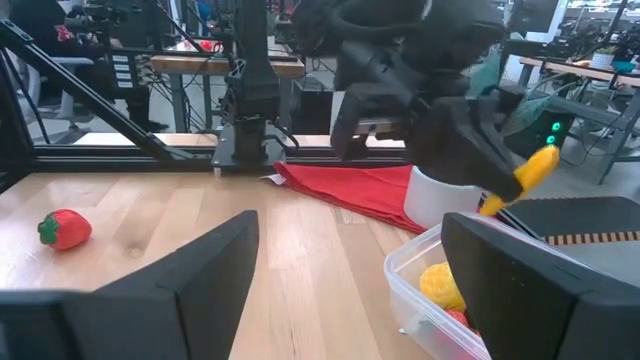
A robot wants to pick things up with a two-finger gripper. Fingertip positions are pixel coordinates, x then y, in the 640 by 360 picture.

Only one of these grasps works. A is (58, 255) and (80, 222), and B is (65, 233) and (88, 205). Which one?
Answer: A

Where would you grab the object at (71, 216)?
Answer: [[31, 248], [102, 226]]

